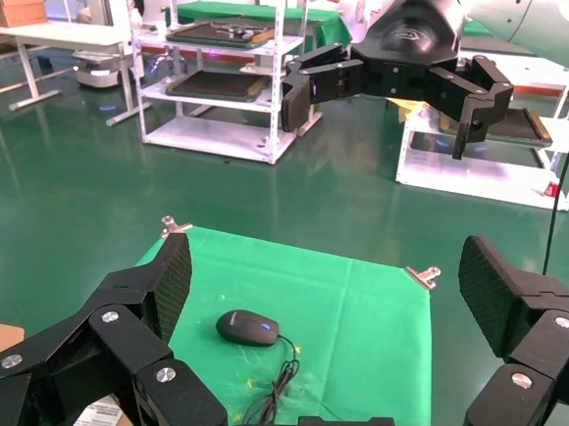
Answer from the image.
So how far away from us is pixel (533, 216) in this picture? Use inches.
81.1 in
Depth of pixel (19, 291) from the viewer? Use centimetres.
165.5 cm
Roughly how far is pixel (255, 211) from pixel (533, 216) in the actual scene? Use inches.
54.1 in
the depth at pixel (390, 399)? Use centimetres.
59.3 cm
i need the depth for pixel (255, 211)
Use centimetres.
210.1 cm
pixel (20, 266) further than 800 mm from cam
yes
